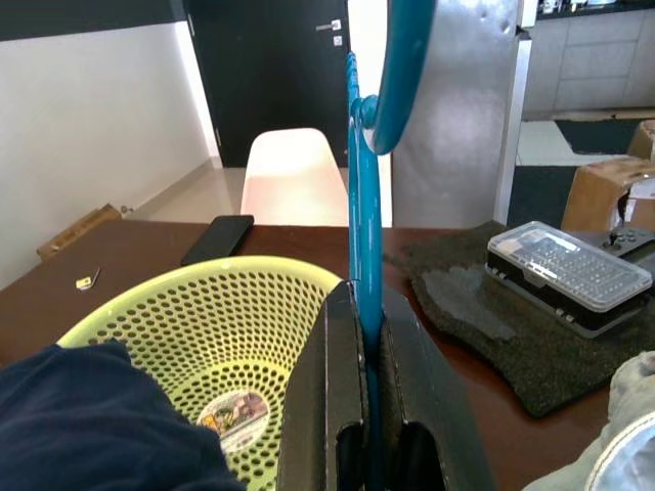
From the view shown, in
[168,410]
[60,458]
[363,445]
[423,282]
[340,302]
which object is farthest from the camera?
[423,282]

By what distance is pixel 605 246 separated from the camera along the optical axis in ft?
1.70

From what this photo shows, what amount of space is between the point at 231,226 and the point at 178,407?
36.6 cm

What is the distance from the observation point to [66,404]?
313 mm

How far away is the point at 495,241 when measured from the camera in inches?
19.70

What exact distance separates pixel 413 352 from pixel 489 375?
1.256 feet

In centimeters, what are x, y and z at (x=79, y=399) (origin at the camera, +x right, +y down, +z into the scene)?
(-19.1, 12.2, 32.2)

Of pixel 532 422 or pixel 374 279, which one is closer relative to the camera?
pixel 374 279

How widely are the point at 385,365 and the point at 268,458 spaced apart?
340 mm

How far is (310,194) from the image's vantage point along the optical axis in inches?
43.46

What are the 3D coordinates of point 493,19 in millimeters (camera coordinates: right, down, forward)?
(567, -751, 1426)

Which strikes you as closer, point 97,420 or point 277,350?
point 97,420

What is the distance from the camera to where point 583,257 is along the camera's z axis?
0.45 metres

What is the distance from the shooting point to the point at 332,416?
6.4 centimetres

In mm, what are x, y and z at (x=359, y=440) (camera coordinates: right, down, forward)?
(5, 31, 64)

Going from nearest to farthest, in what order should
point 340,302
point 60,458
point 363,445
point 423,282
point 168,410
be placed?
1. point 363,445
2. point 340,302
3. point 60,458
4. point 168,410
5. point 423,282

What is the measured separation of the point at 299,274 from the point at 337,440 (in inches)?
14.74

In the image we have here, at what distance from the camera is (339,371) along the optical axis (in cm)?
7.2

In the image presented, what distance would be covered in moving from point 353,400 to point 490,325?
418 mm

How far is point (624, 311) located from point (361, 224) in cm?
44.3

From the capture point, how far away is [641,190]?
147.7 cm

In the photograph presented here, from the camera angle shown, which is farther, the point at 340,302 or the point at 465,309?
the point at 465,309

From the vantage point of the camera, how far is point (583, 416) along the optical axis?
1.183 feet
